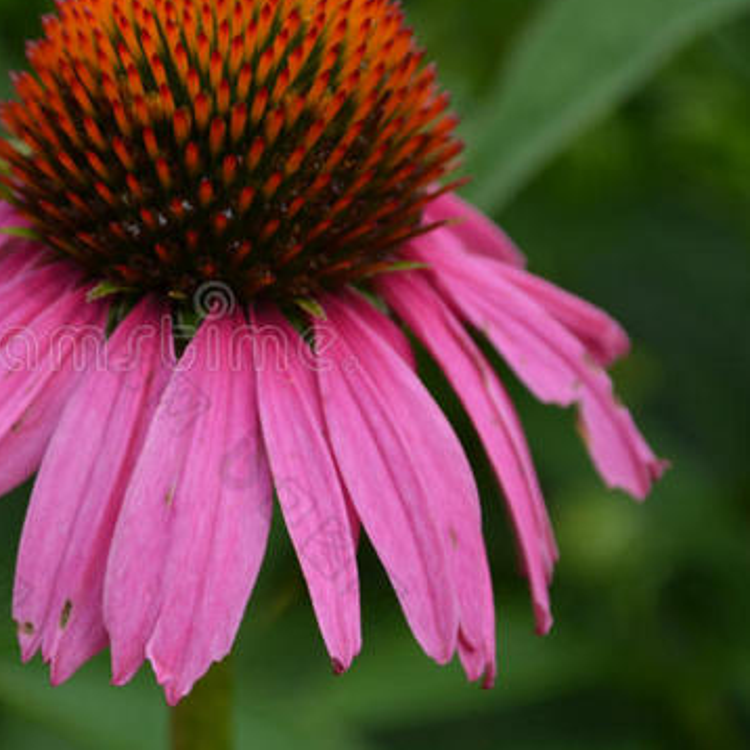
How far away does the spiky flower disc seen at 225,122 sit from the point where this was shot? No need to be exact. Depth: 16 centimetres.
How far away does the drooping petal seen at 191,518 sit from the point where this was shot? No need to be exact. Depth: 14 centimetres.
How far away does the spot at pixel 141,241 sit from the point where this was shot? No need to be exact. Depth: 16 centimetres.
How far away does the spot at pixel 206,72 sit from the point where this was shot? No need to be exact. Depth: 16 centimetres.
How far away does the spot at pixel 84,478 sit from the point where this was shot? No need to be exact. Depth: 14 centimetres.
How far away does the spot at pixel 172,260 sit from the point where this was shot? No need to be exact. Depth: 15 centimetres.
